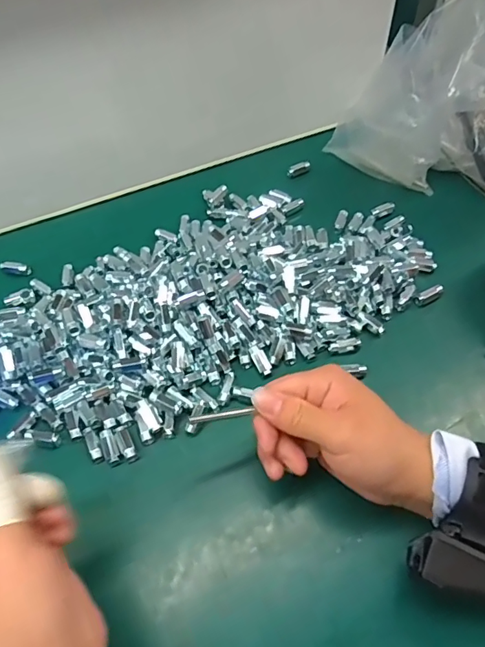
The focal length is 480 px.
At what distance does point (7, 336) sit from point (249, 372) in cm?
21.6

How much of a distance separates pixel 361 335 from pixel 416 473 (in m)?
0.159

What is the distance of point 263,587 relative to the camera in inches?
12.71

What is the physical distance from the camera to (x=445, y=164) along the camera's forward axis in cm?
53.9

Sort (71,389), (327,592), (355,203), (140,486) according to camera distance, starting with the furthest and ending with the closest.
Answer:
(355,203) > (71,389) > (140,486) > (327,592)

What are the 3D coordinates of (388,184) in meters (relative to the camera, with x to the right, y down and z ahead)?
(0.166, -0.158, 0.548)

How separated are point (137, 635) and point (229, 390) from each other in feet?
0.590

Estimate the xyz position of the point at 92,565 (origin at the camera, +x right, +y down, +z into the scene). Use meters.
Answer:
(-0.103, 0.166, 0.330)

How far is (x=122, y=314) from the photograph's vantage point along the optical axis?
0.410 metres

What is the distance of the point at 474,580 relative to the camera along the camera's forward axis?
289mm

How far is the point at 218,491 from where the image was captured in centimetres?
36.8

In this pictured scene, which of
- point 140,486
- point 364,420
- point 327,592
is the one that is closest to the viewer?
point 364,420

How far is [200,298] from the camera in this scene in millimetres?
422

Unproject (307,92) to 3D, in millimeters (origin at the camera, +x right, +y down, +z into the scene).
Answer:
(75, -268, 558)

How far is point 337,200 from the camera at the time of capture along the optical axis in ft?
1.742

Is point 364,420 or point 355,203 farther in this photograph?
point 355,203

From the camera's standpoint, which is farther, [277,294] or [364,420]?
[277,294]

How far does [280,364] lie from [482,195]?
31.5 cm

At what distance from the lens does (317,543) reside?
1.125 ft

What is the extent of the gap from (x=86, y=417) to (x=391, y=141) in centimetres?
41.2

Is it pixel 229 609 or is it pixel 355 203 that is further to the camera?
pixel 355 203

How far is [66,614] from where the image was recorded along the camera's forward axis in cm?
24.2

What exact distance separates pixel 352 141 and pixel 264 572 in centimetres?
44.5
